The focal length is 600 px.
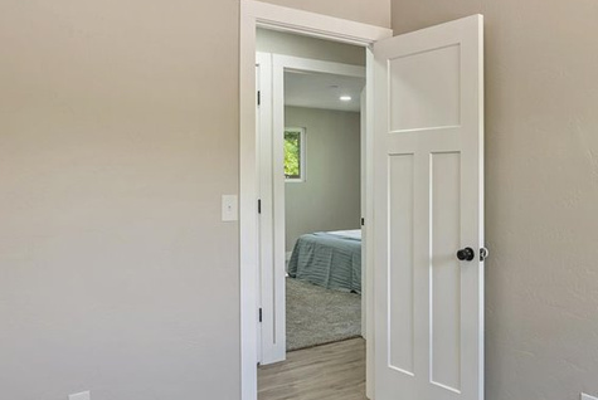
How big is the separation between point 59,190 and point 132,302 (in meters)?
0.55

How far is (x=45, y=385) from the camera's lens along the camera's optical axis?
99.1 inches

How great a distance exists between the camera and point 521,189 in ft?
8.34

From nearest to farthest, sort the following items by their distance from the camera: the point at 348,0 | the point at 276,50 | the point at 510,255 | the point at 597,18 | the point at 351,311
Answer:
the point at 597,18 < the point at 510,255 < the point at 348,0 < the point at 276,50 < the point at 351,311

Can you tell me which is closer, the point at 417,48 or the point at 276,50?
the point at 417,48

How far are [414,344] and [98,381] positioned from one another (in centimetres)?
145

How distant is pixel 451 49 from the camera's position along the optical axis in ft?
9.02

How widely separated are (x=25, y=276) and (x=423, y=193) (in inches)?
68.5

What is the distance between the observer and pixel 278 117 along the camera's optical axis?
422 centimetres

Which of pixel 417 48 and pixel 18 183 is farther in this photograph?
pixel 417 48

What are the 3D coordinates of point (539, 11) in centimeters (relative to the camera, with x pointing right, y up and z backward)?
(104, 81, -242)

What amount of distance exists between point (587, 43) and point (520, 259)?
0.97 metres

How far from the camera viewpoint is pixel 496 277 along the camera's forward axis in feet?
8.80

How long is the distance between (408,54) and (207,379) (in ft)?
6.05

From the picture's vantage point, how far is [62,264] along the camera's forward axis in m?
2.52

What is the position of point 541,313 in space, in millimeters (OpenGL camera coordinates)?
(1058, -492, -2470)

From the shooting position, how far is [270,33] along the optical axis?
4.09 m

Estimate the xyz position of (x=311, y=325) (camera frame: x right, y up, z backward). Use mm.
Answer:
(140, -1032, -5028)

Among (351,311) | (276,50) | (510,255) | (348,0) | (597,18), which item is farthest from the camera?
(351,311)

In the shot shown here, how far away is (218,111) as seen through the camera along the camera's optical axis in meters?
2.80

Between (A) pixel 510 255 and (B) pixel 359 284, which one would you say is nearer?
(A) pixel 510 255

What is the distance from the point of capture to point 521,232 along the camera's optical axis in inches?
100

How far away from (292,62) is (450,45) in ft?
5.32
